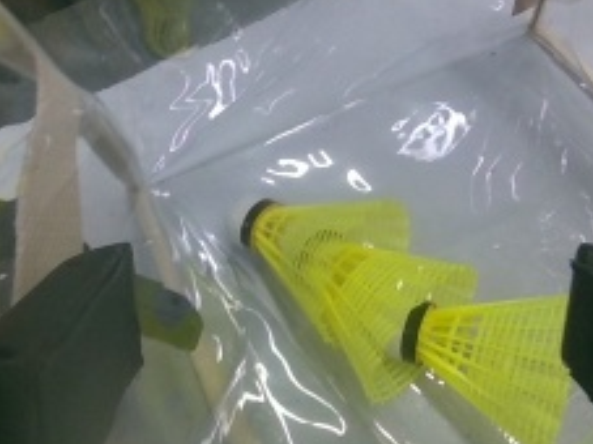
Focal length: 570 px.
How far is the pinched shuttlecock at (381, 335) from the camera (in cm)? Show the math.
Real size ≈ 5.8 cm
Edge pixels: (369, 397), (398, 254)
Apparent size = √((398 − 369)² + (397 − 254)²) = 146 px
Depth = focal length × real size ÷ apparent size = 570 × 5.8 ÷ 146 = 22.6 cm
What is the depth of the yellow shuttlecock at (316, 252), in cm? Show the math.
Real size ≈ 5.3 cm
Edge pixels: (282, 282), (378, 201)
Apparent size = √((378 − 282)² + (282 − 201)²) = 126 px
Depth = focal length × real size ÷ apparent size = 570 × 5.3 ÷ 126 = 24.0 cm
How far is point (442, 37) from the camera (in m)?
0.325
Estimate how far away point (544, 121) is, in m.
0.293
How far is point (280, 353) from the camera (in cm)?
25.1
